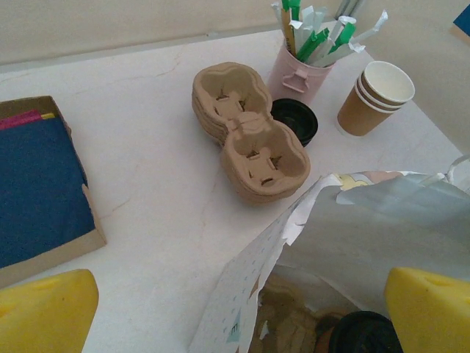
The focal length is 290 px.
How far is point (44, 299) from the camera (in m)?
0.072
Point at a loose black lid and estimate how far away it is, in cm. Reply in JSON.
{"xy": [294, 121], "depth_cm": 49.6}
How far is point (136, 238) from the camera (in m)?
0.371
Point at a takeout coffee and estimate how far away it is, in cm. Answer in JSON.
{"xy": [363, 334], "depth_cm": 25.8}
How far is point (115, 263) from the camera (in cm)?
35.2
